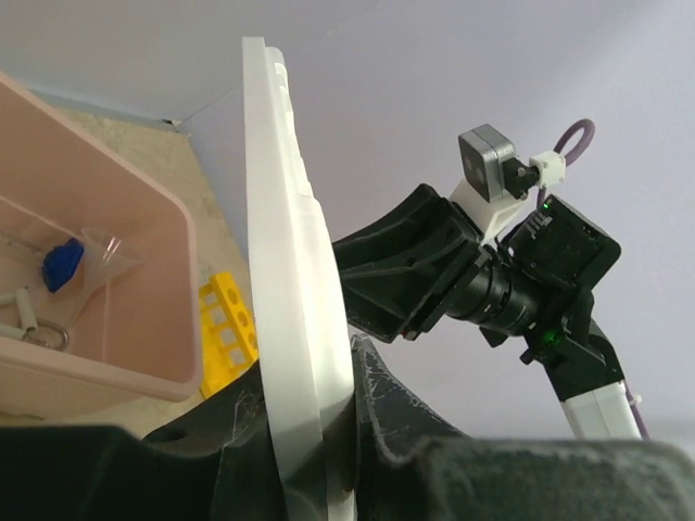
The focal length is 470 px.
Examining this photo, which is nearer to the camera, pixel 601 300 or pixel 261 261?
pixel 261 261

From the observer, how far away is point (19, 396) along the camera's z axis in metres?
0.34

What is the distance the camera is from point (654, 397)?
0.79 metres

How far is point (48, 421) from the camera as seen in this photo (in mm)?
418

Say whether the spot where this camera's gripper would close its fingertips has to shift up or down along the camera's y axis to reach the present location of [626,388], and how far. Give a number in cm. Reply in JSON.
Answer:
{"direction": "down", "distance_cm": 8.3}

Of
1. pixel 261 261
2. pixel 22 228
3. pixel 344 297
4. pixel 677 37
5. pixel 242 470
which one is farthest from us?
pixel 677 37

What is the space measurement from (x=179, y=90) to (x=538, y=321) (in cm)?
66.4

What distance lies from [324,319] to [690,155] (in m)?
0.85

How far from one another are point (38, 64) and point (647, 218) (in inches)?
35.16

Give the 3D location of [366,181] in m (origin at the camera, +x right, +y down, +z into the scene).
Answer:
(0.034, -0.139, 0.828)

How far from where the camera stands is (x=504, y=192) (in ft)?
1.04

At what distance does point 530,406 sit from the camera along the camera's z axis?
818 mm

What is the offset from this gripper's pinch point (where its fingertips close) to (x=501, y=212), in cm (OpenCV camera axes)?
(11.2, -5.9, 17.0)

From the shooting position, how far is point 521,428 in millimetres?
827

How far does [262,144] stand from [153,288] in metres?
0.38

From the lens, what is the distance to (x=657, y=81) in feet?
2.37

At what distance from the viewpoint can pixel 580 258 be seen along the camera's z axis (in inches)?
14.14

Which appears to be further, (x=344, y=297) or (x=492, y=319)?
(x=492, y=319)

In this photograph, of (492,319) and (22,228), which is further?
(22,228)

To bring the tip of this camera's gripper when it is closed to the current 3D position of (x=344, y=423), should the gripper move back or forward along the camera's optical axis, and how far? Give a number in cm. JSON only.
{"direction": "back", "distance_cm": 5.5}

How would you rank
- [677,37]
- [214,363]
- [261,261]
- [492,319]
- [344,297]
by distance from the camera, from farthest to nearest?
[677,37], [214,363], [492,319], [344,297], [261,261]

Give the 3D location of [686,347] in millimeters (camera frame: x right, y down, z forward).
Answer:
(571, 147, 771)

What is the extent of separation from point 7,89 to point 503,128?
675 mm

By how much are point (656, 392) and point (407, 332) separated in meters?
0.69

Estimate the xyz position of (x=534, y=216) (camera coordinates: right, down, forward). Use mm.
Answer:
(146, -34, 362)

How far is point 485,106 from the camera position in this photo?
77.3 centimetres

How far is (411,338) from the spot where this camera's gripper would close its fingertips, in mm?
202
